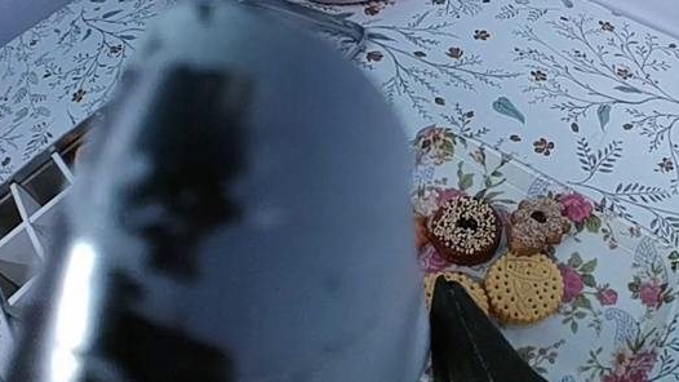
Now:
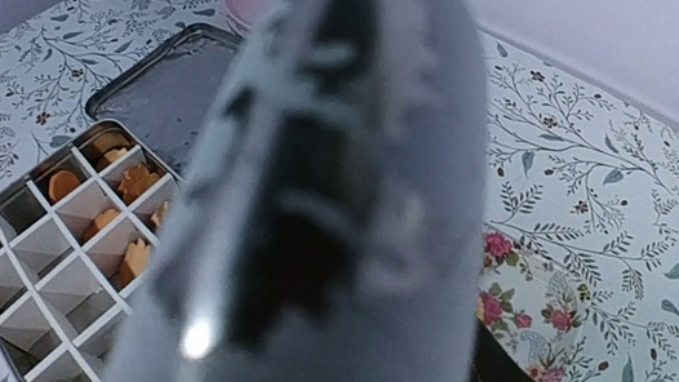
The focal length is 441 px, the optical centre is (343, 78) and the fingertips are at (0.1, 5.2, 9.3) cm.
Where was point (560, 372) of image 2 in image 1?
[652, 357]
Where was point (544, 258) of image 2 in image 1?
[629, 222]
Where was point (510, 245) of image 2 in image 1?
[591, 208]
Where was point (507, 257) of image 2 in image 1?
[588, 222]
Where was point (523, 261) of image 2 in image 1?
[606, 226]
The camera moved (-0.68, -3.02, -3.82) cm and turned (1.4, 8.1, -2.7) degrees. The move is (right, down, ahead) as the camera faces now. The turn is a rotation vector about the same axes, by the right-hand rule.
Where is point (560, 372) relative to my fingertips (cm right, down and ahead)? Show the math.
Match in image 1: (652, 357)
Lens distortion: noticeable, but triangulation still works here
With the camera's turn undone = (652, 357) rotated by (-1.4, -8.1, 2.7) degrees = (558, 361)
Disparity in y = 361 - 372 = -11 px
Pixels from centre = 361 - 78 = 283 px
Depth = (focal length × move down - pixels from centre × move ahead) / disparity = (441 × (-3.02) - 283 × (-3.82)) / (-11) = (-1331.82 - (-1081.06)) / (-11) = -250.76 / (-11) = 22.8 cm
Right of the camera ≈ 14.8 cm
Down from the camera ≈ 20.0 cm
Offset = (right, down, depth) - fingertips = (14.8, 20.0, 22.8) - (0.1, 5.2, 9.3) = (14.7, 14.8, 13.5) cm
Between the fingers? no
